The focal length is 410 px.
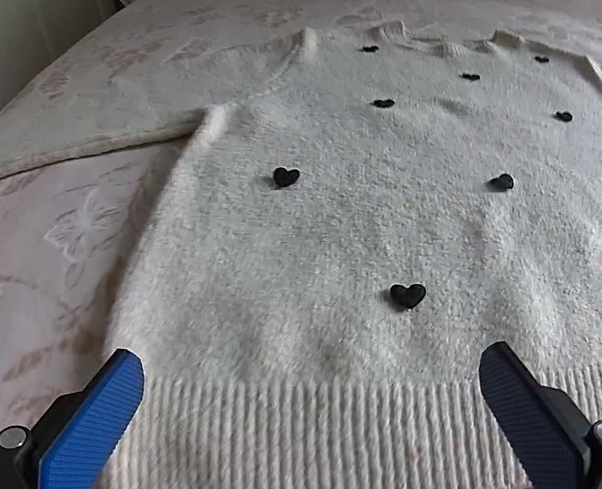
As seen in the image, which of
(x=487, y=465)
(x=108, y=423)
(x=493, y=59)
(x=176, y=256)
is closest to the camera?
(x=108, y=423)

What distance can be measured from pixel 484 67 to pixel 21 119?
55.7 centimetres

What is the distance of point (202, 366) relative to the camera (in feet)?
0.64

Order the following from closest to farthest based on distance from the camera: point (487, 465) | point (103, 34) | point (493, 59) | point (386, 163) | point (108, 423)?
point (108, 423)
point (487, 465)
point (386, 163)
point (493, 59)
point (103, 34)

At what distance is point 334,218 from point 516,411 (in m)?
0.18

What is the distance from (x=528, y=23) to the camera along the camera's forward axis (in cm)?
54.8

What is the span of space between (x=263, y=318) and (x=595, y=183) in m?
0.26

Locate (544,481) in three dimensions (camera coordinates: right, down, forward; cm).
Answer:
(5.1, 5.1, 6.6)

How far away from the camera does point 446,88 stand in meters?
0.36

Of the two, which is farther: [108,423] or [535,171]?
[535,171]

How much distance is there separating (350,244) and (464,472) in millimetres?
141

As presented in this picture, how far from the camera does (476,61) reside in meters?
0.41

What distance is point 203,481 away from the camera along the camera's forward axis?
0.515 ft

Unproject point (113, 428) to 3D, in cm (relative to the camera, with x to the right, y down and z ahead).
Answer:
(-4.7, 4.7, 9.0)

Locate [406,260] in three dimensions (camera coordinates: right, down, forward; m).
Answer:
(0.059, 0.009, 0.229)

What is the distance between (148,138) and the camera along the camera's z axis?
35.3 cm

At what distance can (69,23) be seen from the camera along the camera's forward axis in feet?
4.10

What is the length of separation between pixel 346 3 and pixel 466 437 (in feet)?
2.23

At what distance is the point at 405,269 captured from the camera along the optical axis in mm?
224

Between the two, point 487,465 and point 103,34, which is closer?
point 487,465

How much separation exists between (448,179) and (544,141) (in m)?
0.11

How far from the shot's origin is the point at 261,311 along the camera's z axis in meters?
0.21

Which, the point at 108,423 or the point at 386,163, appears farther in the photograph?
the point at 386,163
